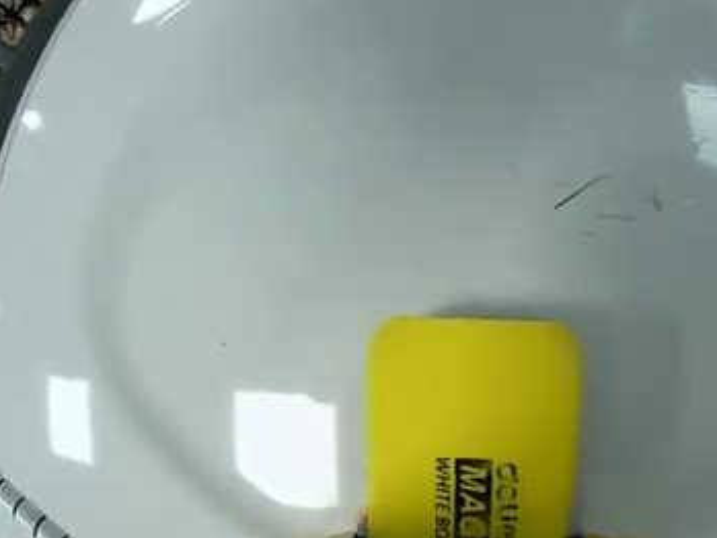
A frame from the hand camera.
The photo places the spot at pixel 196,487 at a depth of 13 centimetres.
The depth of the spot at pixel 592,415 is 10 centimetres.
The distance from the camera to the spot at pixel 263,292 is 14 centimetres.
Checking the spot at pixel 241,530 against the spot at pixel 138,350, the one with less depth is the spot at pixel 241,530.
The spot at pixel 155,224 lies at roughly 16 centimetres from the camera.
